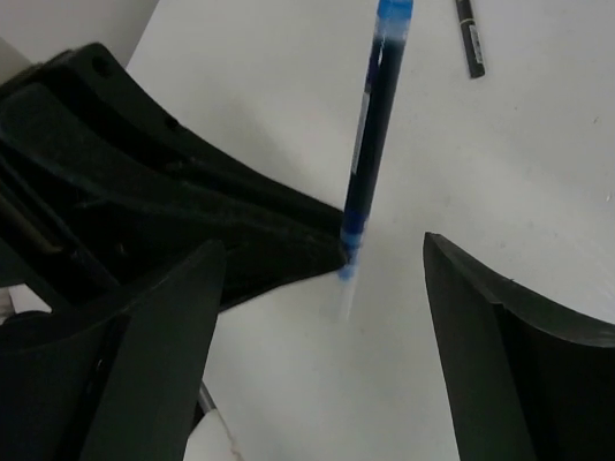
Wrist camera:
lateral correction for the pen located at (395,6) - right
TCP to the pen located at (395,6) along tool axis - 33 millimetres
